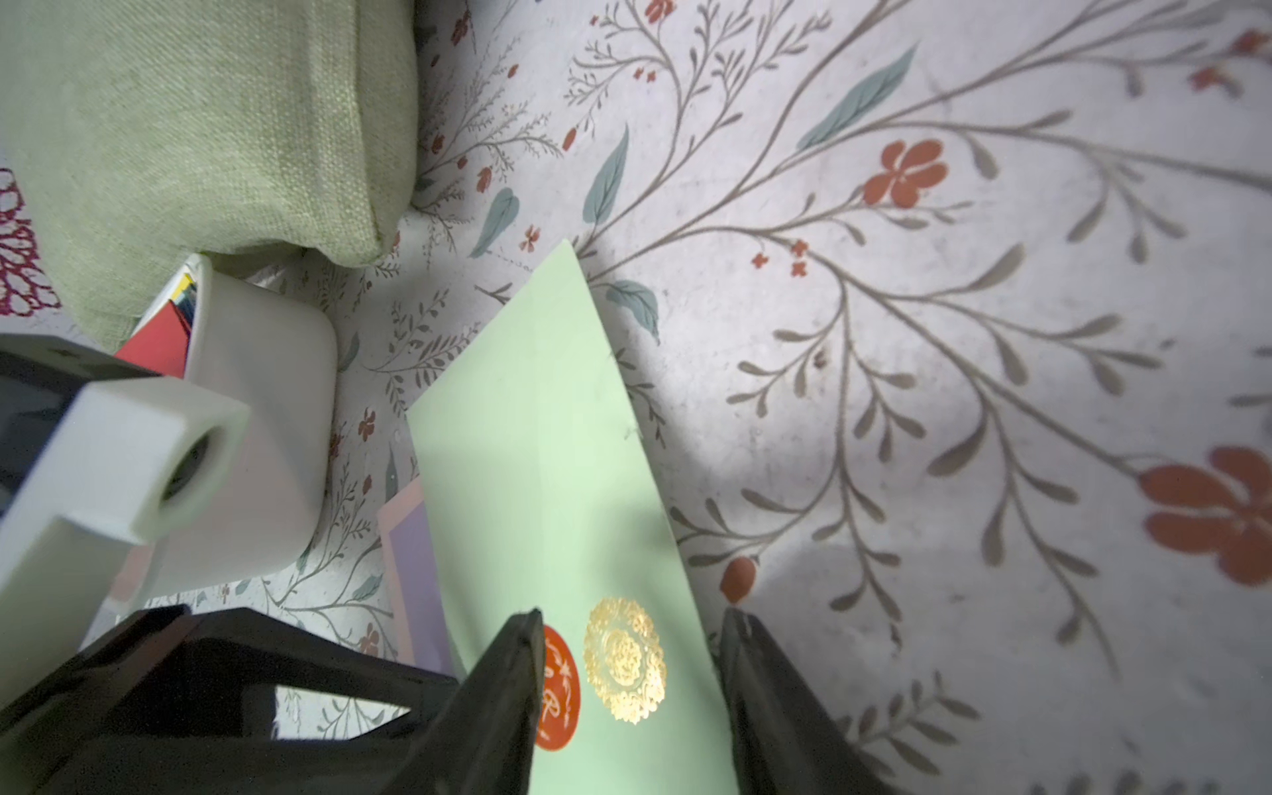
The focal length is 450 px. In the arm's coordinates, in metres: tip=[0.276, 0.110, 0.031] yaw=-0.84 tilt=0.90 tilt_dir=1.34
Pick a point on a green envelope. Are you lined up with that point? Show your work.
Green envelope: at (544, 448)
Going straight down, the gripper lands at: (667, 629)
Offset right in the picture: about -0.043 m
Offset up in the picture: about 0.042 m
Picture right, in the arm's axes = (cos(yaw), sin(yaw)) = (cos(-0.84), sin(-0.84)) = (0.667, -0.745)
Picture up, in the arm's axes = (-sin(yaw), cos(yaw)) = (0.745, 0.667)
Move = offset right * picture right + offset up * picture up = -0.043 * (0.667, -0.745) + 0.042 * (0.745, 0.667) = (0.003, 0.060) m
Target = tip + move = (0.276, 0.110) + (0.003, 0.060) = (0.279, 0.170) m
Distance to move = sqrt(0.003^2 + 0.060^2) = 0.060 m
Lined up (within 0.02 m)? 0.060 >= 0.02, so no
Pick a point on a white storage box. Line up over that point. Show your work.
White storage box: at (261, 358)
Going straight down, the gripper lands at: (667, 629)
Offset right in the picture: about -0.215 m
Offset up in the picture: about 0.092 m
Picture right, in the arm's axes = (cos(yaw), sin(yaw)) = (cos(-0.84), sin(-0.84)) = (0.667, -0.745)
Picture up, in the arm's axes = (-sin(yaw), cos(yaw)) = (0.745, 0.667)
Move = offset right * picture right + offset up * picture up = -0.215 * (0.667, -0.745) + 0.092 * (0.745, 0.667) = (-0.075, 0.222) m
Target = tip + move = (0.276, 0.110) + (-0.075, 0.222) = (0.201, 0.332) m
Distance to move = sqrt((-0.075)^2 + 0.222^2) = 0.234 m
Already lined up (within 0.02 m)? 0.234 >= 0.02, so no
